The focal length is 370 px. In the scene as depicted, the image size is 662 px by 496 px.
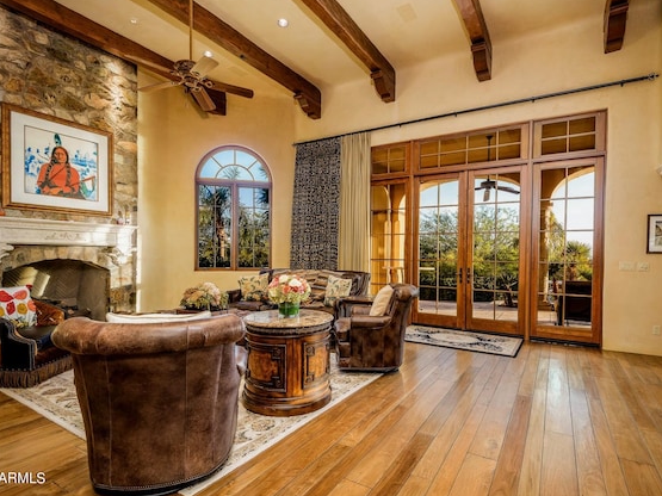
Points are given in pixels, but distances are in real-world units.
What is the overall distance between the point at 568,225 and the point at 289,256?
4623 mm

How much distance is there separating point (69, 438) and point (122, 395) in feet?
3.67

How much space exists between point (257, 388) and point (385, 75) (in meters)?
4.97

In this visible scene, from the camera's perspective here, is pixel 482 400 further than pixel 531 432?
Yes

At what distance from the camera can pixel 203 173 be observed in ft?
23.0

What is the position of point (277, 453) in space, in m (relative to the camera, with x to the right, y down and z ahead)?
(-0.32, 1.23, 2.22)

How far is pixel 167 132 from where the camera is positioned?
22.1 feet

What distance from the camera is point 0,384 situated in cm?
325

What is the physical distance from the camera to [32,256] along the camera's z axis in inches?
189

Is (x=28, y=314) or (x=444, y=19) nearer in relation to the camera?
(x=28, y=314)

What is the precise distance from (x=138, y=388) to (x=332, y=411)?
1503mm

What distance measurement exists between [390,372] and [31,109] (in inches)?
214

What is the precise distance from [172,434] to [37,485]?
815mm

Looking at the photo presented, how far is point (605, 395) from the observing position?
10.1 feet

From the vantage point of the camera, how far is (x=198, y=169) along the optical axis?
6.95m

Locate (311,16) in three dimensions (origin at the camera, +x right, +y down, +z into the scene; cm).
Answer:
(-24, -300, 476)

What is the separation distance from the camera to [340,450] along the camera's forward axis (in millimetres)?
2269

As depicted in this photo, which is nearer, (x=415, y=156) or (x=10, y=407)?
(x=10, y=407)

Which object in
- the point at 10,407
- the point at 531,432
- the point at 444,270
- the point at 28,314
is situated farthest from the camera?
the point at 444,270

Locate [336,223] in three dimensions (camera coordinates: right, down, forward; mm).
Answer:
(114, -429, 6423)

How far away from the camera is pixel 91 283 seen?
582cm

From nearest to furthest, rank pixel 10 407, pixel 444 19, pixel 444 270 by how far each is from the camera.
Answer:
pixel 10 407 → pixel 444 19 → pixel 444 270

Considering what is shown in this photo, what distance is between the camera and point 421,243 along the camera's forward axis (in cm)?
587
